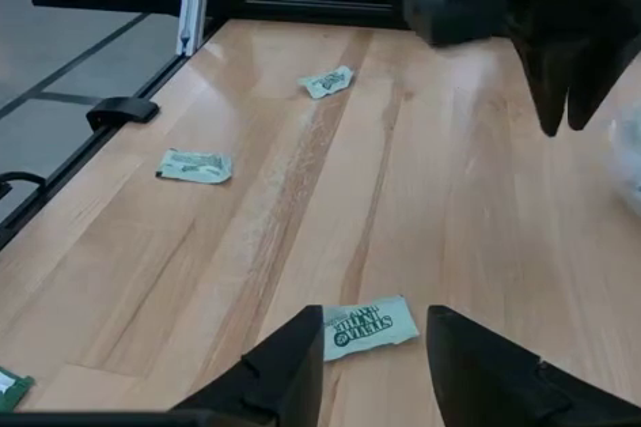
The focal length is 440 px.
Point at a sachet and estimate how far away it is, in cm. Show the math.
Location: (368, 327)
Edge pixels: (365, 304), (371, 349)
Size in the image = √((371 − 365)² + (349 − 304)²) = 45 px
True size ≈ 2.5 cm
Distance = focal length × true size / size in the image = 440 × 2.5 / 45 = 24.4 cm
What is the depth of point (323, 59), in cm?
45.5
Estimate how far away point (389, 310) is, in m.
0.240
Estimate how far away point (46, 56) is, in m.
2.330
